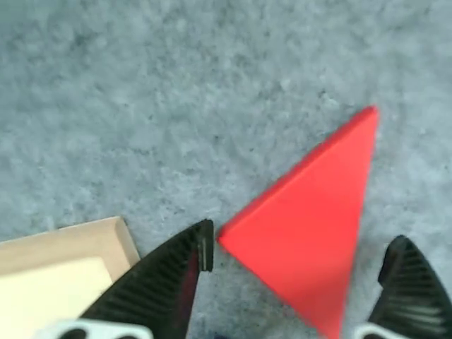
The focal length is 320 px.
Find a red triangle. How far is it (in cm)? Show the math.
Location: (294, 236)
Opposite edges: (249, 204), (358, 224)
Apparent span = √((358 - 249)² + (224 - 204)²) = 111 px
Physical span ≈ 4.0 cm
Depth = focal length × physical span / apparent span = 320 × 4.0 / 111 = 11.5 cm
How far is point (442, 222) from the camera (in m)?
0.12
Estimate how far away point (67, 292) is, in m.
0.13
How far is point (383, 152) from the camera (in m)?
0.11
